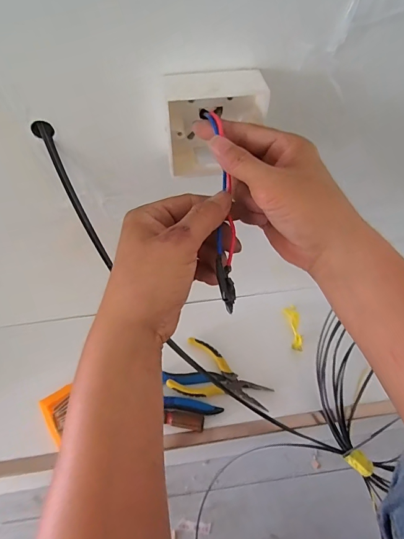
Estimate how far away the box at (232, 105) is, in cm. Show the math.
Edges: (216, 71), (216, 174)
True size across the line of sight: about 9.5 cm
Apparent size = 174 - 71 = 103 px
Focal length: about 360 px
Distance from the camera = focal length * true size / apparent size = 360 * 9.5 / 103 = 33.2 cm
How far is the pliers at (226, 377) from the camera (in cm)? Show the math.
Edges: (192, 337), (269, 391)
True size across the line of sight: about 14.7 cm
Apparent size = sqrt((269 - 192)^2 + (391 - 337)^2) = 94 px
Distance from the camera = focal length * true size / apparent size = 360 * 14.7 / 94 = 56.3 cm
